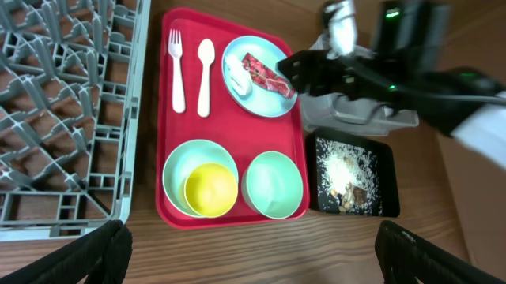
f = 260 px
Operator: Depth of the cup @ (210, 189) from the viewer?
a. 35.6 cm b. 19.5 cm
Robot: a. 35.6 cm
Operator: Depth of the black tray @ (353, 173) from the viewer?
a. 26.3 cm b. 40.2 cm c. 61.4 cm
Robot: c. 61.4 cm
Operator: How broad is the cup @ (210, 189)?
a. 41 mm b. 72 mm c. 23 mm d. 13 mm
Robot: b. 72 mm
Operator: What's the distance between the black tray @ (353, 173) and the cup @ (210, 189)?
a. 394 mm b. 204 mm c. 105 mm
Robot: a. 394 mm
